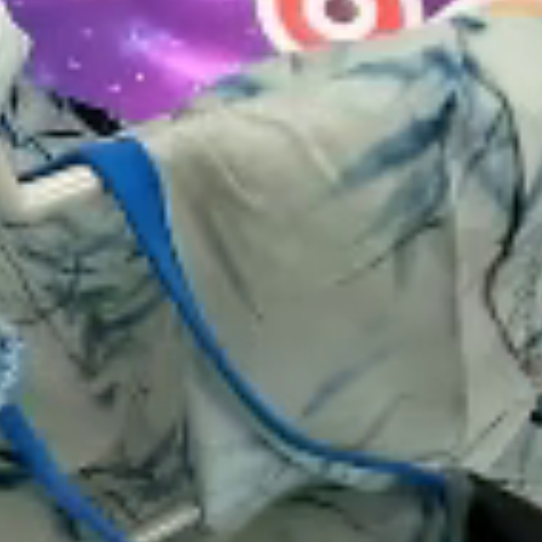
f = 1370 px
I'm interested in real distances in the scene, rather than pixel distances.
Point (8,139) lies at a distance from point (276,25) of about 0.16 metres.
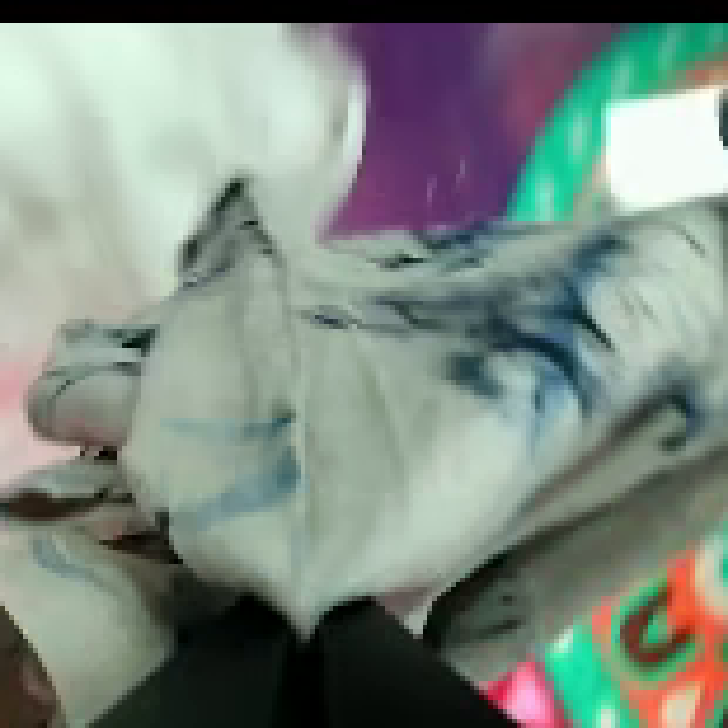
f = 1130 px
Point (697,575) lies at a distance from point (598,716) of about 0.10 metres.
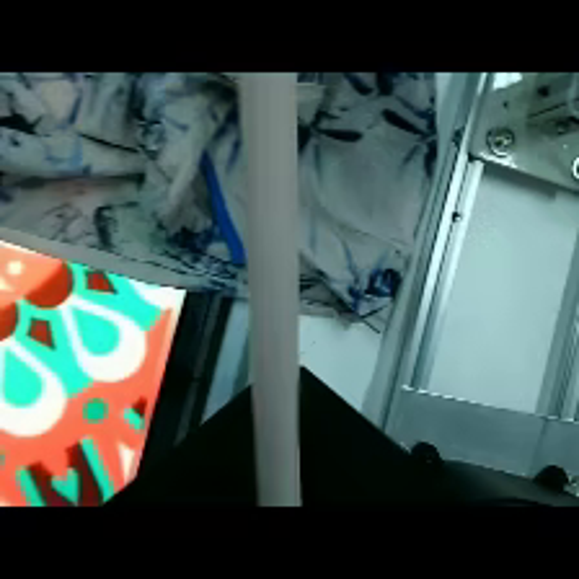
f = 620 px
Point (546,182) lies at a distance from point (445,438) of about 0.19 metres.
